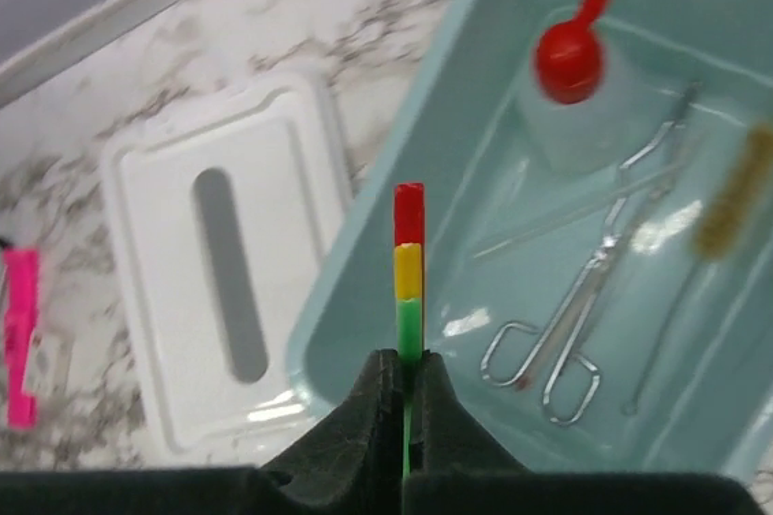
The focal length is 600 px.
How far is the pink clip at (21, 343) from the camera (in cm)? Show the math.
True size ≈ 15.9 cm
Edge pixels: (20, 249), (23, 428)
Size in the image = √((23 - 20)² + (428 - 249)²) = 179 px
Depth = focal length · true size / size in the image = 600 · 15.9 / 179 = 53.3 cm
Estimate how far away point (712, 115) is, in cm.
37.6
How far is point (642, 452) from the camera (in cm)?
38.5
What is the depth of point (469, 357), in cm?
42.0
